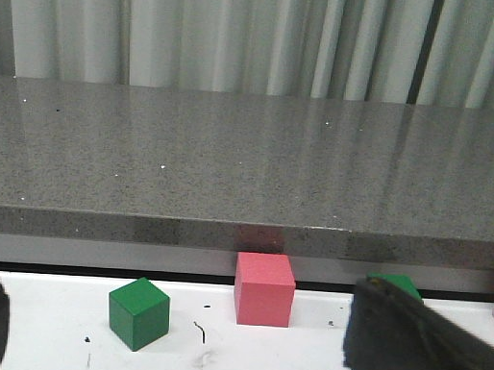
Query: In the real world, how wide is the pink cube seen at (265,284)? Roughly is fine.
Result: The span of the pink cube seen at (265,284) from edge to edge is 66 millimeters.
